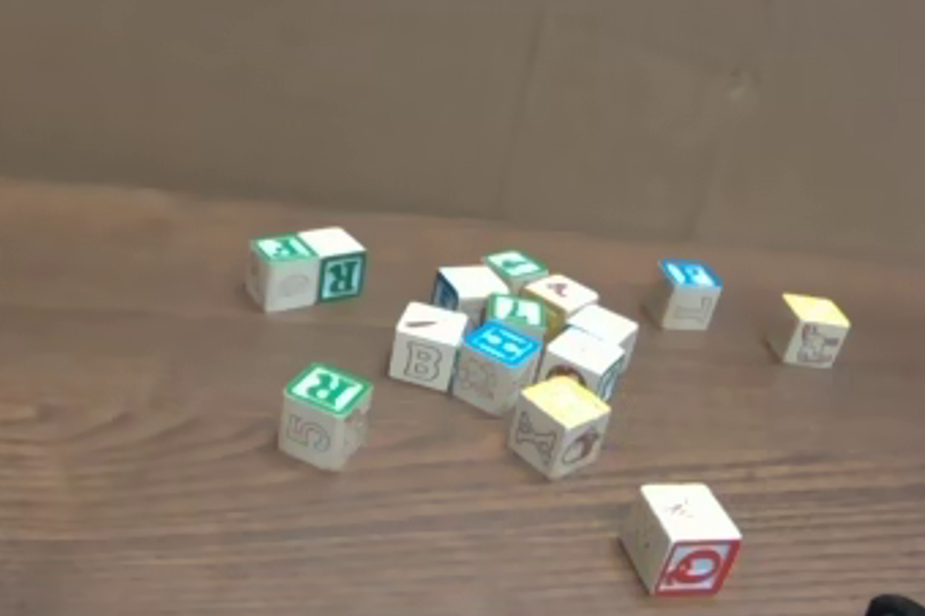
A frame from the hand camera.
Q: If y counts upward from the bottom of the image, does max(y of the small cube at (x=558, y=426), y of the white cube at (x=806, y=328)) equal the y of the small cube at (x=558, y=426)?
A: no
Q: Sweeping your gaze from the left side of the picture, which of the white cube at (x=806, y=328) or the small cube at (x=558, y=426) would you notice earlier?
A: the small cube
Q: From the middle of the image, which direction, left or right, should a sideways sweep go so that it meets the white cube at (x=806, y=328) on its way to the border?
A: right
